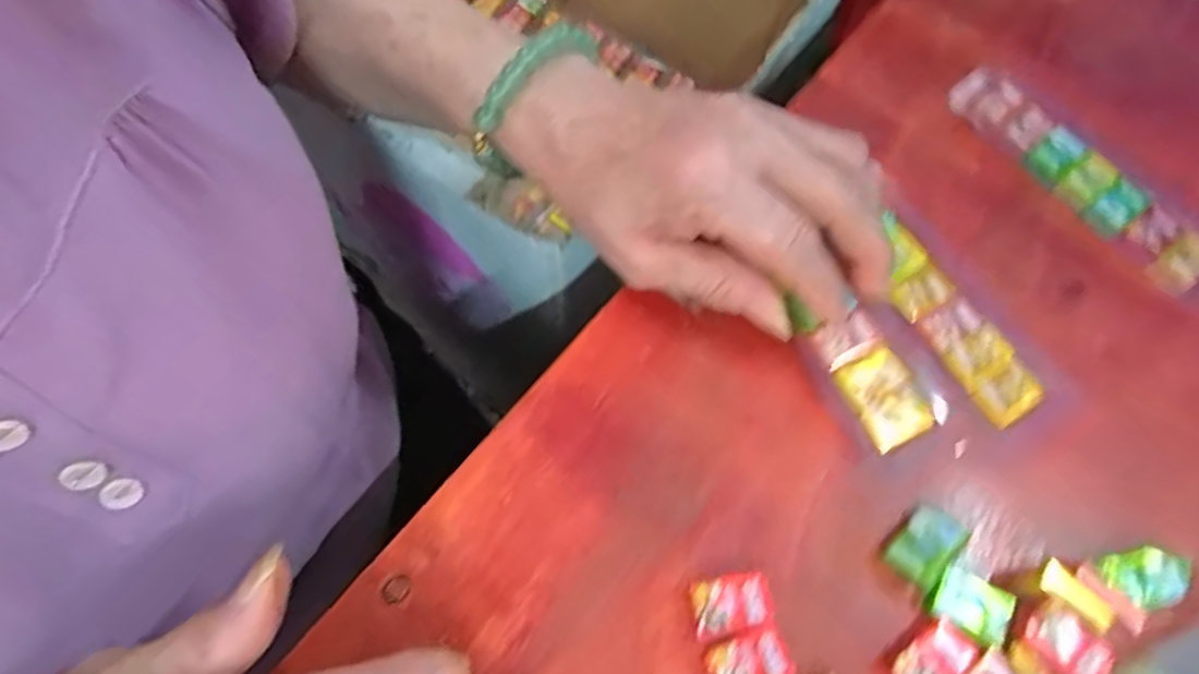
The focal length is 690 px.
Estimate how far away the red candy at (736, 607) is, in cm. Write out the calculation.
Edge pixels: (692, 614), (771, 594)
Physical size ≈ 2.7 cm
Size in pixels = √((771 - 692)² + (614 - 594)²) = 81 px
Distance from the camera = focal length · physical size / size in pixels = 690 · 2.7 / 81 = 23.0 cm
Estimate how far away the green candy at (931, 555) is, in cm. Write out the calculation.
Edge pixels: (951, 514), (901, 578)
Physical size ≈ 2.8 cm
Size in pixels = √((951 - 901)² + (578 - 514)²) = 81 px
Distance from the camera = focal length · physical size / size in pixels = 690 · 2.8 / 81 = 23.9 cm
